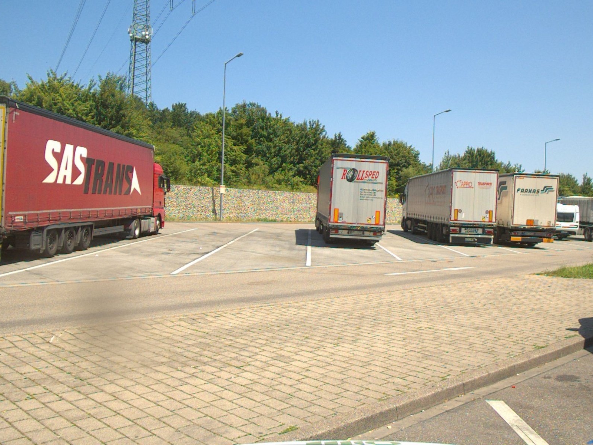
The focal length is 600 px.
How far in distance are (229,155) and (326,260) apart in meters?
33.7

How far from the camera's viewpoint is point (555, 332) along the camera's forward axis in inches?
303

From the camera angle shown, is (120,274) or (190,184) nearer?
(120,274)

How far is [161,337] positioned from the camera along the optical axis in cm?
677

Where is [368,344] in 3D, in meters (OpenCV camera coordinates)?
(0.82, 1.32, 6.76)

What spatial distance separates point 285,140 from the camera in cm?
5837

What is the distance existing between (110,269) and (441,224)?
22.4 metres

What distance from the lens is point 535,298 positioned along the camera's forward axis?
1070cm

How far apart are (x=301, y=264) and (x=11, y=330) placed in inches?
472

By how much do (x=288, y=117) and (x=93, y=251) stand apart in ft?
133

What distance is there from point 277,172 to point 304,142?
5043mm

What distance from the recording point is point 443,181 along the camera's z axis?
33610 millimetres

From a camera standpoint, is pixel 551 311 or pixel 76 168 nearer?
pixel 551 311

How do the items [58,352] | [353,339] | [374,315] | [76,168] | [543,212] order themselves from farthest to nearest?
1. [543,212]
2. [76,168]
3. [374,315]
4. [353,339]
5. [58,352]

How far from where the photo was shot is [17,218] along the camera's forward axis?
15.6m

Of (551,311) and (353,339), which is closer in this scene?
(353,339)

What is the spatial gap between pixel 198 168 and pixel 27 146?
3471 cm

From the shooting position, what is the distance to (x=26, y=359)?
18.8 ft

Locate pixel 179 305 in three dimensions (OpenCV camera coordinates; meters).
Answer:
(-1.89, 1.28, 9.78)

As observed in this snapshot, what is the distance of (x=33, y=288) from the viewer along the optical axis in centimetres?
1221

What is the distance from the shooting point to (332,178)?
2662cm

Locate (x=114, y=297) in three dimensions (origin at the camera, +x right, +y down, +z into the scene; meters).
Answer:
(-3.24, 1.28, 10.85)

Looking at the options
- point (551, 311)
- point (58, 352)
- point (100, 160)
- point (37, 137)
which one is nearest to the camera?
point (58, 352)
